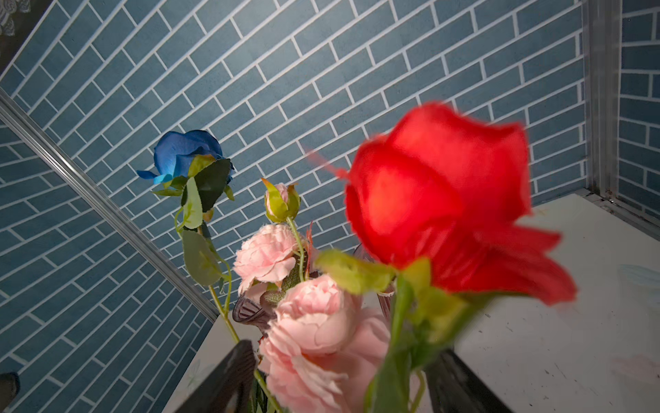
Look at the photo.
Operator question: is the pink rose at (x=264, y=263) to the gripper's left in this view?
yes
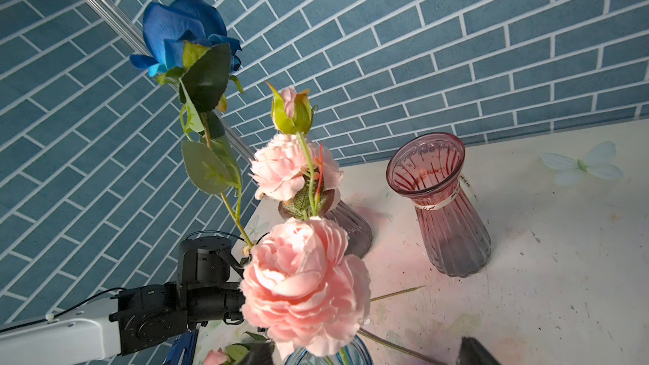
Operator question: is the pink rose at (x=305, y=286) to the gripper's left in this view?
yes
